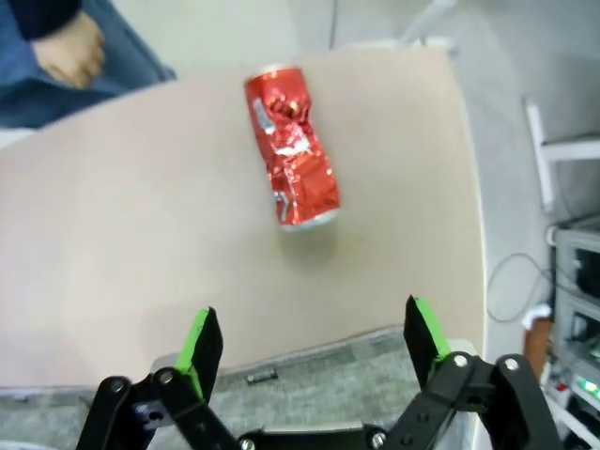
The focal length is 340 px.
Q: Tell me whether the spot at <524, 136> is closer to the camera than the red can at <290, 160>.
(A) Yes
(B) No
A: B
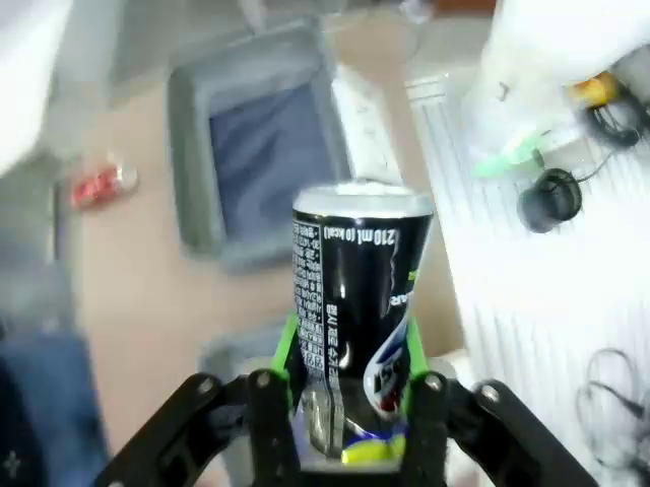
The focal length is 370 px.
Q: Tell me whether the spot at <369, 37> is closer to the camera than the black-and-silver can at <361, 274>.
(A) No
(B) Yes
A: A
